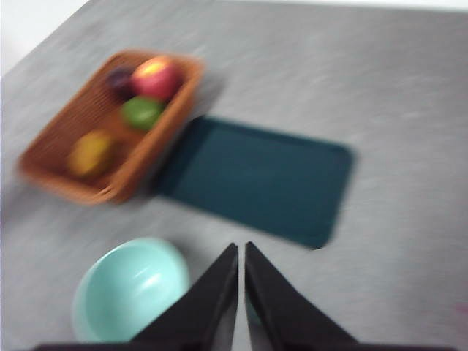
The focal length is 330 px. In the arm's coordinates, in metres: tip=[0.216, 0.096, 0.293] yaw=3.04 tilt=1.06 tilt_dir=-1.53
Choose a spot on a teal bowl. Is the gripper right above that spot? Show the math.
Teal bowl: pixel (139, 278)
Spot straight below the gripper: below the picture
Gap right in the picture ≈ -0.184 m
Gap up in the picture ≈ 0.098 m
Picture right, in the arm's axes = (cos(yaw), sin(yaw)) = (cos(3.04), sin(3.04)) = (-0.995, 0.101)
Picture up, in the arm's axes = (-sin(yaw), cos(yaw)) = (-0.101, -0.995)
Move = gap right * picture right + gap up * picture up = -0.184 * (-0.995, 0.101) + 0.098 * (-0.101, -0.995) = (0.173, -0.116) m
New position = tip + move = (0.216, 0.096) + (0.173, -0.116) = (0.389, -0.020) m
Distance to move = sqrt(0.173^2 + (-0.116)^2) = 0.208 m
Lined up (within 0.02 m)? 0.208 >= 0.02, so no
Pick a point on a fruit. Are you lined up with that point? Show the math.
Fruit: pixel (142, 111)
Spot straight below the gripper: below the picture
Gap right in the picture ≈ -0.198 m
Gap up in the picture ≈ 0.334 m
Picture right, in the arm's axes = (cos(yaw), sin(yaw)) = (cos(3.04), sin(3.04)) = (-0.995, 0.101)
Picture up, in the arm's axes = (-sin(yaw), cos(yaw)) = (-0.101, -0.995)
Move = gap right * picture right + gap up * picture up = -0.198 * (-0.995, 0.101) + 0.334 * (-0.101, -0.995) = (0.163, -0.352) m
New position = tip + move = (0.216, 0.096) + (0.163, -0.352) = (0.379, -0.256) m
Distance to move = sqrt(0.163^2 + (-0.352)^2) = 0.388 m
Lined up (within 0.02 m)? 0.388 >= 0.02, so no
